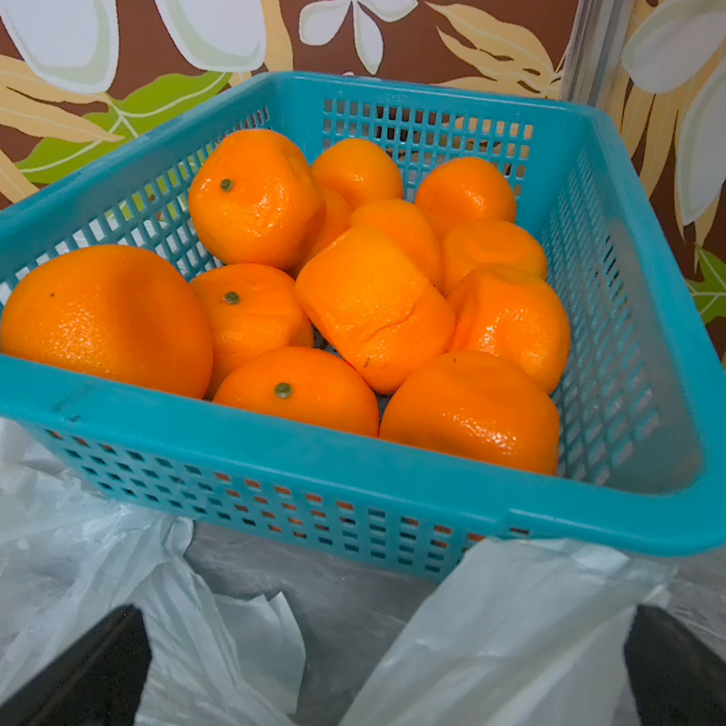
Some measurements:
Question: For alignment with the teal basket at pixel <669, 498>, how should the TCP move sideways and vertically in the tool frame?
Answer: The move is 6.4 centimeters right and 0.9 centimeters up.

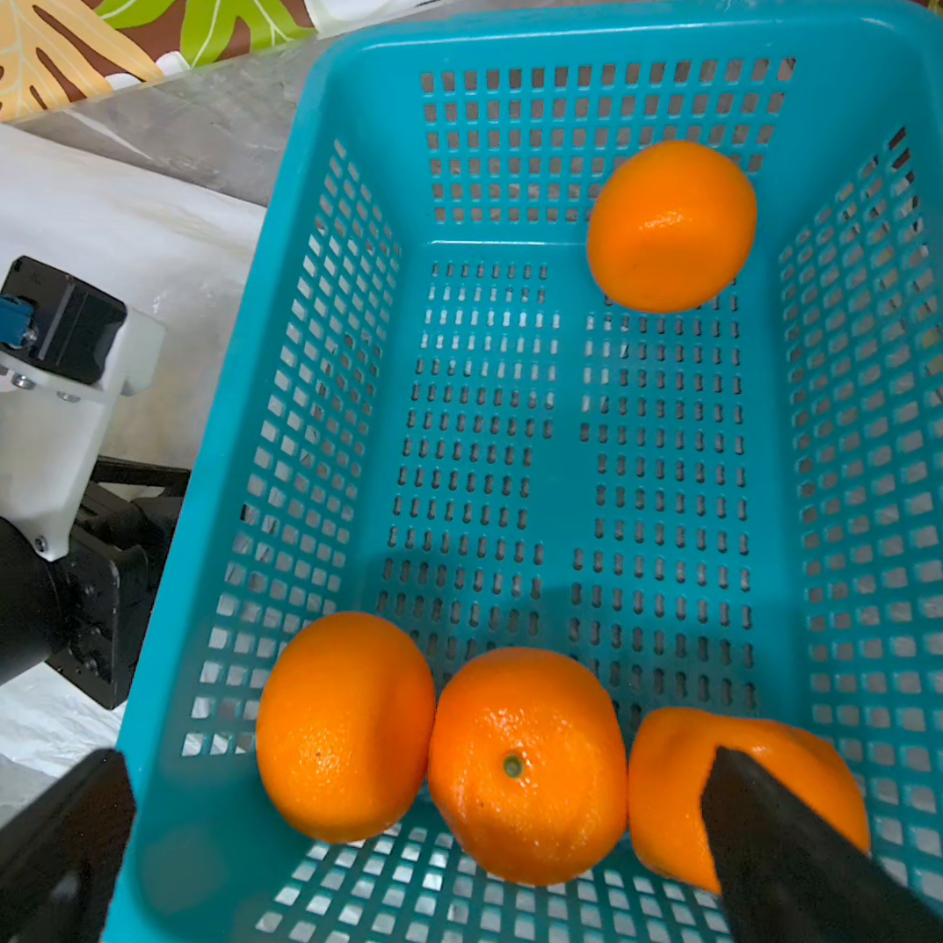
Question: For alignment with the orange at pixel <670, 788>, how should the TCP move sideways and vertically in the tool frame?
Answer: The move is 8.0 centimeters right and 8.7 centimeters down.

